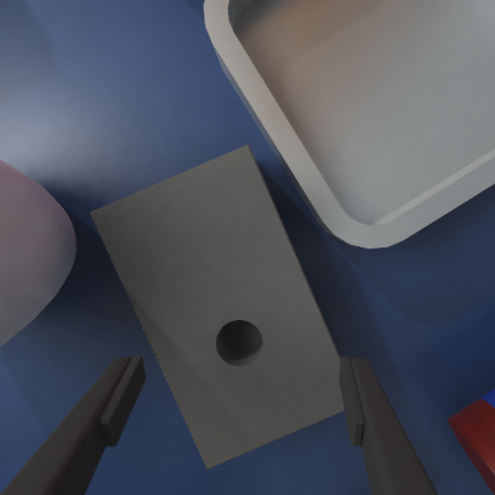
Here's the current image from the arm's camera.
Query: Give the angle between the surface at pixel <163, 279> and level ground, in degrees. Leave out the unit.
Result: 0
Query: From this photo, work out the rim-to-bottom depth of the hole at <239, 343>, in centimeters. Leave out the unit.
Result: 1.5
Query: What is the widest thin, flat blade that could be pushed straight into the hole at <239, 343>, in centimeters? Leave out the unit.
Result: 1.6
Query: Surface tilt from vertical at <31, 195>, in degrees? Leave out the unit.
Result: 11
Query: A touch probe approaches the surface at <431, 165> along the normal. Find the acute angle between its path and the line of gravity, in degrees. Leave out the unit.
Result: 0
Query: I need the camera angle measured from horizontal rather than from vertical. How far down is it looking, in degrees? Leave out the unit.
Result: 83
